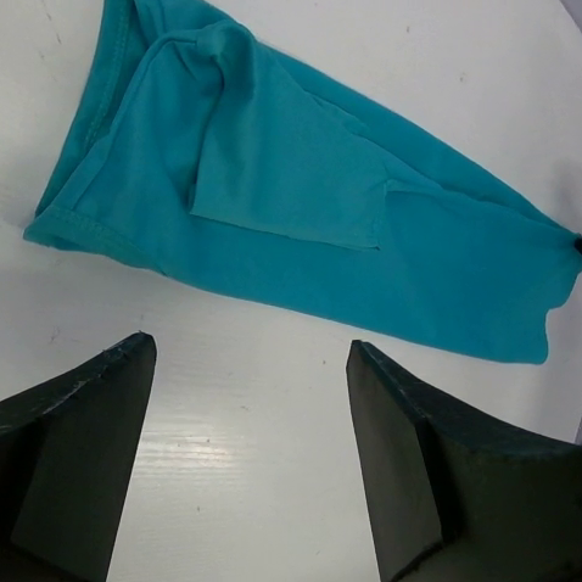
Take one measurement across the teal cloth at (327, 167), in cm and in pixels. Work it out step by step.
Real size ~ 16.0 cm
Edges: (289, 307), (349, 88)
Size in pixels = sqrt((349 - 289)**2 + (307 - 88)**2) = 227 px
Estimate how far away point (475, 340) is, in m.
0.506
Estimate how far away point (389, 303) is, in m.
0.412
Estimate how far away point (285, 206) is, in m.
0.286
